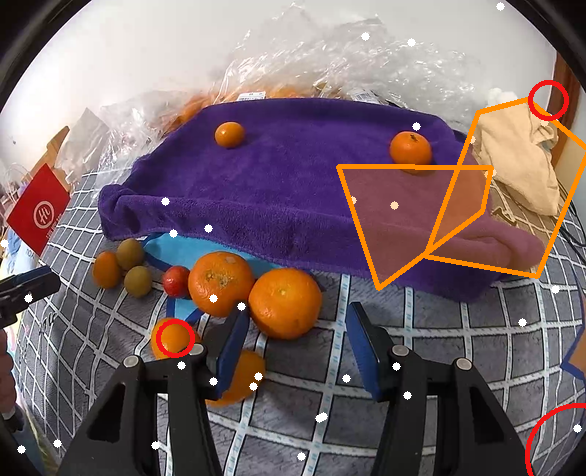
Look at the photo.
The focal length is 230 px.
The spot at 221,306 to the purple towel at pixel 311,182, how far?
128 millimetres
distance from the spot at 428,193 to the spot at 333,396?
177 millimetres
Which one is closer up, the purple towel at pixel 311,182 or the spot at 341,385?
The spot at 341,385
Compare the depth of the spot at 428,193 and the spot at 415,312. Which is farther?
The spot at 428,193
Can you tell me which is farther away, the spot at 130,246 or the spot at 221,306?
The spot at 130,246
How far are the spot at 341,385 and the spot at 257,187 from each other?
168 millimetres
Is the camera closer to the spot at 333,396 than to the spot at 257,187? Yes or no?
Yes
